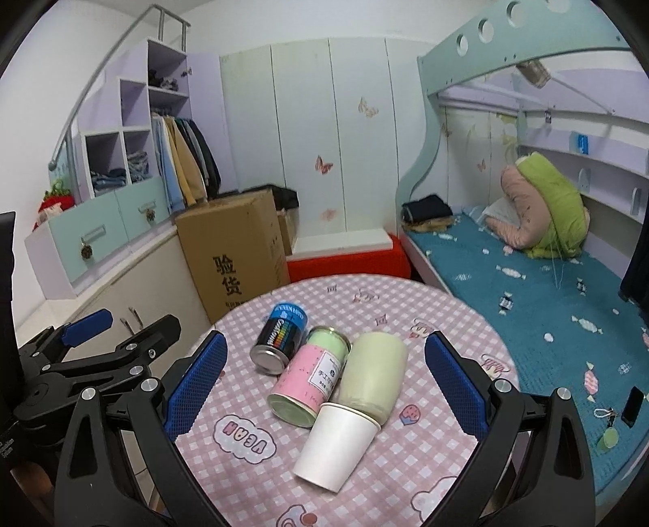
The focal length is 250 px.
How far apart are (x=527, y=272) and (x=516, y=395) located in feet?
4.238

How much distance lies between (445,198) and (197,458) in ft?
6.497

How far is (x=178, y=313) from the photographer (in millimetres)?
1045

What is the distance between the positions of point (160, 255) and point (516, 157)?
2.566 m

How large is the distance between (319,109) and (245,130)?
0.530 m

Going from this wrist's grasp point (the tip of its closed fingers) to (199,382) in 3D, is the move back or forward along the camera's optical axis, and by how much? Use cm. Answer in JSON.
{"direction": "back", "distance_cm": 4.9}

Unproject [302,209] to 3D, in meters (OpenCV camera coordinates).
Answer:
(-0.152, -0.387, 1.762)

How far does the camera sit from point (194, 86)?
124.9cm

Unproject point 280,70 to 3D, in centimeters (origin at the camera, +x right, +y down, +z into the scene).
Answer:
(-29.4, -132.2, 131.5)

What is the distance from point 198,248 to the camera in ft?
3.634

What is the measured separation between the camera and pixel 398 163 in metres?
1.613

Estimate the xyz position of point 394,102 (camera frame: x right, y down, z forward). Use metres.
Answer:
(0.488, -1.110, 1.417)

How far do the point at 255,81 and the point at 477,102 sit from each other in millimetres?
1626

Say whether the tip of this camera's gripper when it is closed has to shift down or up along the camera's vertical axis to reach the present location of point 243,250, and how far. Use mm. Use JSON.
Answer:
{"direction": "up", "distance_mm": 97}

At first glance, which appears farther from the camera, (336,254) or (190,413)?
(336,254)

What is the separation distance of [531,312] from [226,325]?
103.2cm

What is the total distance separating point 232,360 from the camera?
0.394 metres

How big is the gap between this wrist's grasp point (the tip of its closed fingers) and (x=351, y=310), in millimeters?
364

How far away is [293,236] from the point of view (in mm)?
1722

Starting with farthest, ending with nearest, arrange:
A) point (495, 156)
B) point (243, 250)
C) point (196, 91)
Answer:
point (495, 156) → point (196, 91) → point (243, 250)

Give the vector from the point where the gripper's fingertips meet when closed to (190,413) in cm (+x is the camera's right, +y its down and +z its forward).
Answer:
(-4.9, 1.8, -6.0)

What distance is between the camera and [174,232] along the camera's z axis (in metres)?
1.078

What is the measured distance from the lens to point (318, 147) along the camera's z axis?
1.572 m

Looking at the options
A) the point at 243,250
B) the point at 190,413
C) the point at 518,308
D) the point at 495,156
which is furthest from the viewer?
the point at 495,156

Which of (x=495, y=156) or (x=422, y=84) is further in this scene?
(x=495, y=156)

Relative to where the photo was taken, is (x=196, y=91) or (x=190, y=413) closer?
(x=190, y=413)

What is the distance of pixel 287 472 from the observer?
0.211 meters
